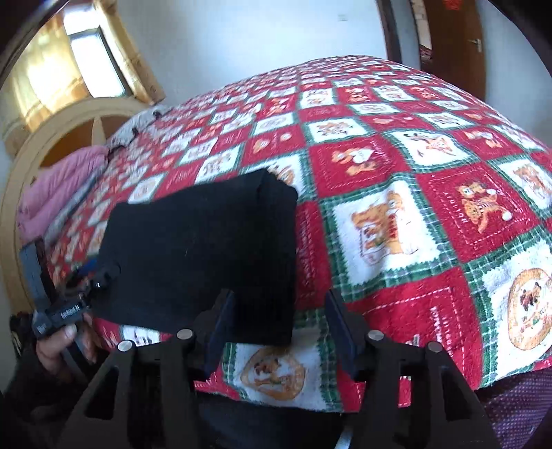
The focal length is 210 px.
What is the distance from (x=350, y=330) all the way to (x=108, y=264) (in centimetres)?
27.5

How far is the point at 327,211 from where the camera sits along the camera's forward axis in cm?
17.8

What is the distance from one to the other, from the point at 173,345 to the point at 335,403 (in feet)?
0.361

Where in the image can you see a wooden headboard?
[69,137]

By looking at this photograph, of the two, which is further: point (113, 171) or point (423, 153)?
point (113, 171)

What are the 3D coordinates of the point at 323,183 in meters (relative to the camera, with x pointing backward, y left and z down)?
(-0.199, -0.044, -0.053)

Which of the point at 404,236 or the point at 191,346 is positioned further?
the point at 404,236

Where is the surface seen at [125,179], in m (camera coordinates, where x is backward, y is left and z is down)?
(-0.458, 0.421, -0.159)

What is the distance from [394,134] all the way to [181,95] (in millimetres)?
2628

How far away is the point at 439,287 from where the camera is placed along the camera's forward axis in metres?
0.101

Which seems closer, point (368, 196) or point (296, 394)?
point (296, 394)

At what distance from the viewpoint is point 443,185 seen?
0.450ft

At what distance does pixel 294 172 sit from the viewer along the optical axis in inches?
8.89

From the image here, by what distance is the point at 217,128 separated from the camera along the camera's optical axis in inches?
18.75

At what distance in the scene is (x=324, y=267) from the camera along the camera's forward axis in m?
0.152

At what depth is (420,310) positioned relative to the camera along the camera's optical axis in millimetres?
100

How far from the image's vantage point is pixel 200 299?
15.9cm

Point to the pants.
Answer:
[207,249]

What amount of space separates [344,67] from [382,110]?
2.125 feet
